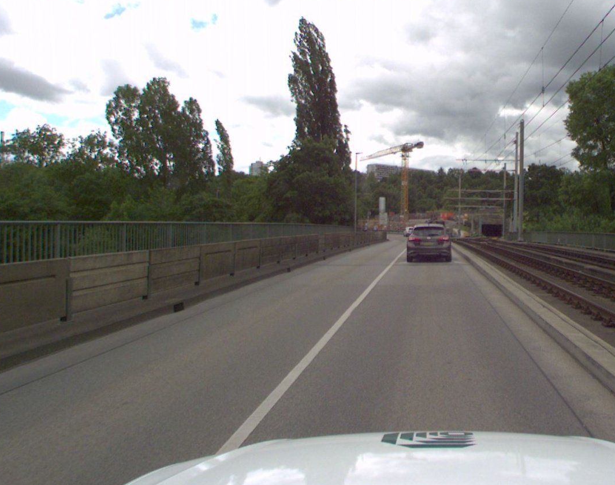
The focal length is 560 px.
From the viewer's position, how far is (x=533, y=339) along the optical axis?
685 cm

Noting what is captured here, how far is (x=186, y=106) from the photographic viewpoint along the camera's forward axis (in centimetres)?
7687

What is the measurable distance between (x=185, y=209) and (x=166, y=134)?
494 inches

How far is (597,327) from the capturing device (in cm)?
747

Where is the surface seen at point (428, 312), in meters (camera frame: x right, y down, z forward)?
(2.05, 1.15, 9.14)

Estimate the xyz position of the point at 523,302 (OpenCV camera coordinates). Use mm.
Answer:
(3805, 1053, 9346)

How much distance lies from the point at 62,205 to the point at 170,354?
6621 centimetres

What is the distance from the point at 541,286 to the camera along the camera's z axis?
40.4 feet

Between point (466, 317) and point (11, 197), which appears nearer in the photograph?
point (466, 317)

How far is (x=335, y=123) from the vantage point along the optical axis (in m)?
72.8

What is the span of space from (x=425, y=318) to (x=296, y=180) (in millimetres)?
46370

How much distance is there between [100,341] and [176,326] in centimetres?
117

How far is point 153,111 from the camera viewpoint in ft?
244

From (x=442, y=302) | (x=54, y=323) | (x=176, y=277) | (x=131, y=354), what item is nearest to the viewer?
(x=131, y=354)

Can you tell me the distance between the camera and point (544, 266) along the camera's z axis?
18255 mm

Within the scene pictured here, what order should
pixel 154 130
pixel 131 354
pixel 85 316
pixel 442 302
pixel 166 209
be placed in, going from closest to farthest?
pixel 131 354 < pixel 85 316 < pixel 442 302 < pixel 166 209 < pixel 154 130

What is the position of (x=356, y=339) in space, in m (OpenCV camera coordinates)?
(0.69, 1.26, 7.39)

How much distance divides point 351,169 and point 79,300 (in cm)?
5330

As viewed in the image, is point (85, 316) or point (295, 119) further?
point (295, 119)

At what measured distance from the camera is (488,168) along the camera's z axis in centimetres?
6276

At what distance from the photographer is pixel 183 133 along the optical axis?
78766 millimetres

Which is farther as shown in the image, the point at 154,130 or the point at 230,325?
the point at 154,130

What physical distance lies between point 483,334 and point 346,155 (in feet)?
225
